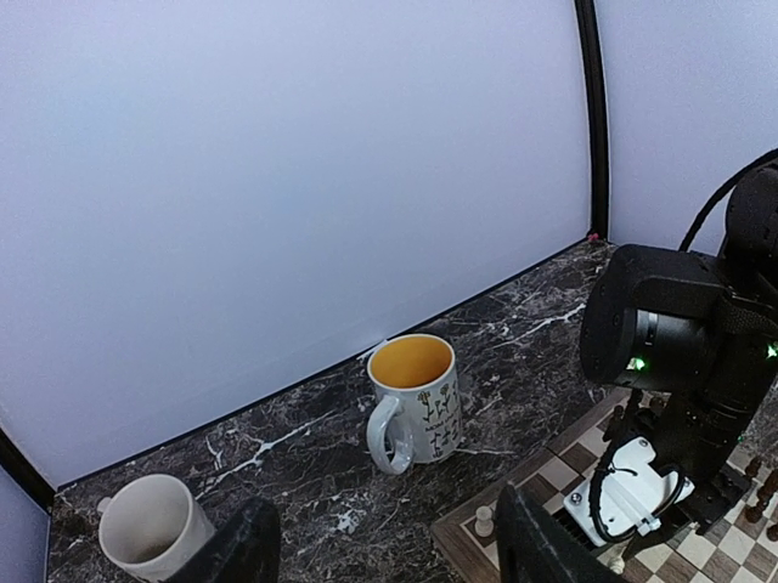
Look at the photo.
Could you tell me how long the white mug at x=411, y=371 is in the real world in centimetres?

It comes to about 13.8 centimetres.

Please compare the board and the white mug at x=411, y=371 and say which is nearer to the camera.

The nearer one is the board.

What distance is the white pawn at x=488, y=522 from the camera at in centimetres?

About 8.1 centimetres.

